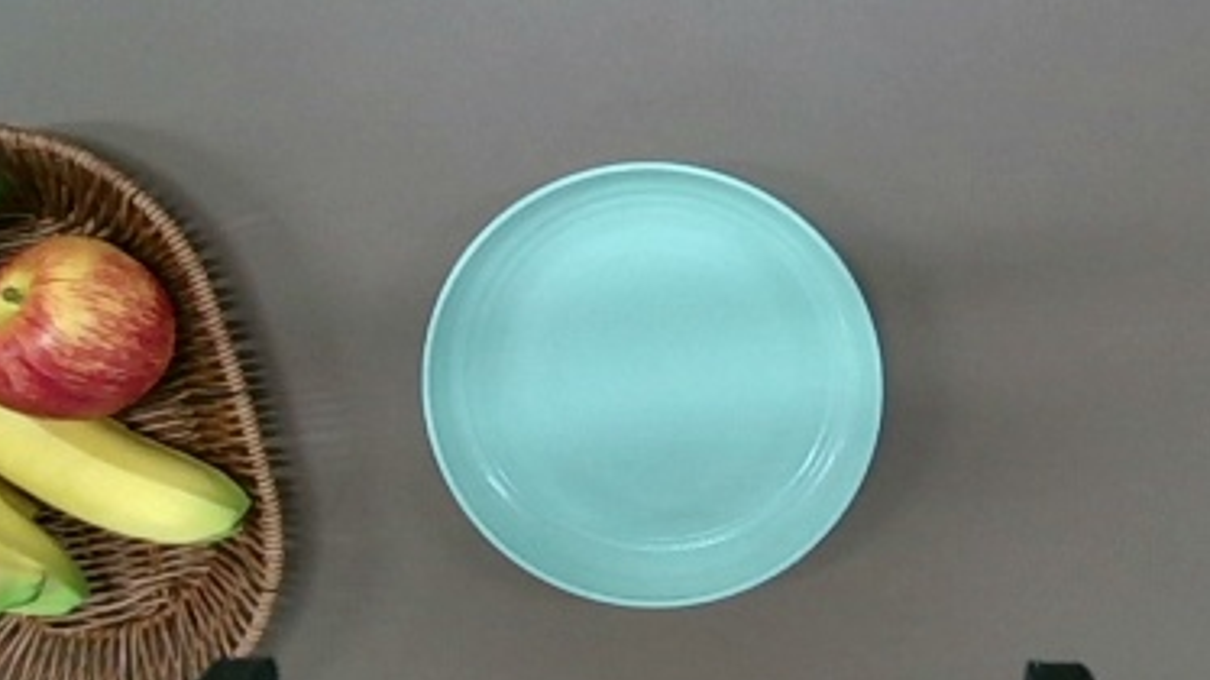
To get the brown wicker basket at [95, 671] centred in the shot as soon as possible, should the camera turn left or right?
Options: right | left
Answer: left
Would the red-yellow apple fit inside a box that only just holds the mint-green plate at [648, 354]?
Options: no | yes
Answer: yes
